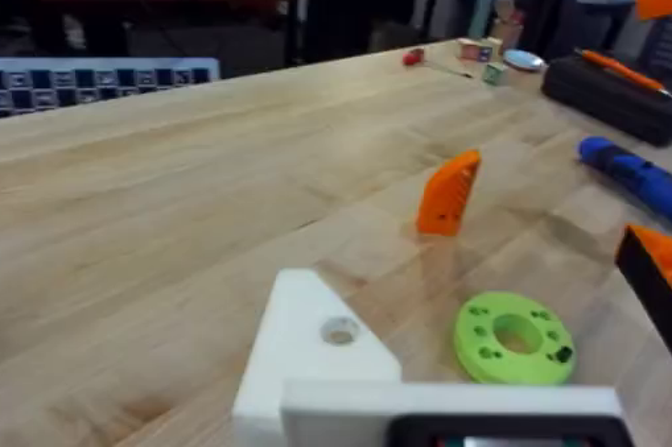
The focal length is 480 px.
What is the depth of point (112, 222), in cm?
40.9
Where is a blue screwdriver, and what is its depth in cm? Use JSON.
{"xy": [660, 189], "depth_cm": 57.0}
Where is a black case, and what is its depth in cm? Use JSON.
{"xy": [619, 94], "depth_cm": 75.5}
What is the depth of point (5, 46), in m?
2.485
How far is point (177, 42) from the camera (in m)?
3.090
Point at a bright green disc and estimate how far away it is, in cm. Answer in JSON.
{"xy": [516, 339], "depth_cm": 37.7}
